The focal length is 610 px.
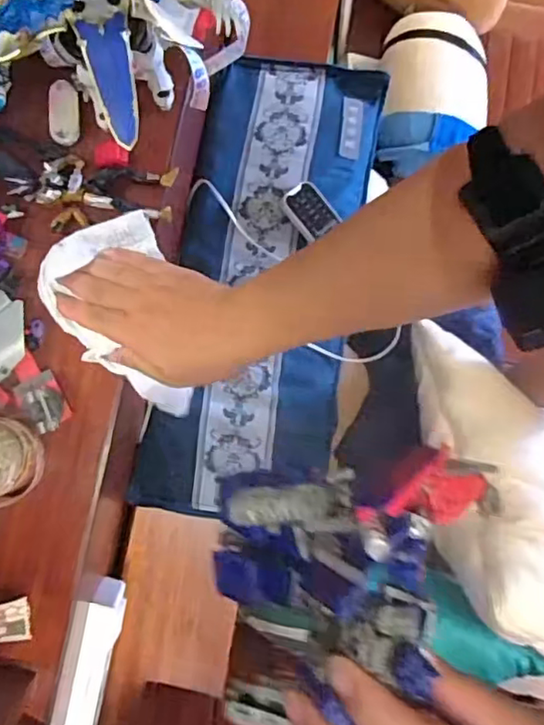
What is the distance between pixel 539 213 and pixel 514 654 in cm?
61.5

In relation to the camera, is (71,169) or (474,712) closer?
(474,712)

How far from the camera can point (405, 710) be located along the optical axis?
0.798ft

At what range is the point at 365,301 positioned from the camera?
1.204 ft

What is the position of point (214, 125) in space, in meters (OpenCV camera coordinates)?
(-0.080, -0.323, 0.775)

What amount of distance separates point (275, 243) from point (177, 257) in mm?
129

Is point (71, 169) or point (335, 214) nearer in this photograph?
point (71, 169)

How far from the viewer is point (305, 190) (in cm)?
77.4

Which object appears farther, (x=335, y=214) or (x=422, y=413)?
(x=422, y=413)

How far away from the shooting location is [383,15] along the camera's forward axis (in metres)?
1.03

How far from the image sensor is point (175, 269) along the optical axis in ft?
1.48

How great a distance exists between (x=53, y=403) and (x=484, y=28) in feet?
3.28

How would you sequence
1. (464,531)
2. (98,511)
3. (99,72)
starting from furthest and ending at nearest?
(464,531), (98,511), (99,72)

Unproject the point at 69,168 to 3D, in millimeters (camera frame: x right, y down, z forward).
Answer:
(-163, -157, 447)

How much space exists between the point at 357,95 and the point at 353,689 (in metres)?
0.76

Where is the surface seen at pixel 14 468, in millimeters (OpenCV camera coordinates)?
(-174, 68, 396)

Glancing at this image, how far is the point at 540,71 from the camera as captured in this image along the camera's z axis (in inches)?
43.94

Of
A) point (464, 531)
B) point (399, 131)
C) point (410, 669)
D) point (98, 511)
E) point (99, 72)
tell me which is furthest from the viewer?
point (399, 131)

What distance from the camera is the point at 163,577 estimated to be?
0.77 meters

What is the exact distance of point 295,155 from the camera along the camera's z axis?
0.79 m

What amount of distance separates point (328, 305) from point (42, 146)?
0.925ft

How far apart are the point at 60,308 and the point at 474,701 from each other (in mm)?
349

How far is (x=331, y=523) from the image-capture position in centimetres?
27.3
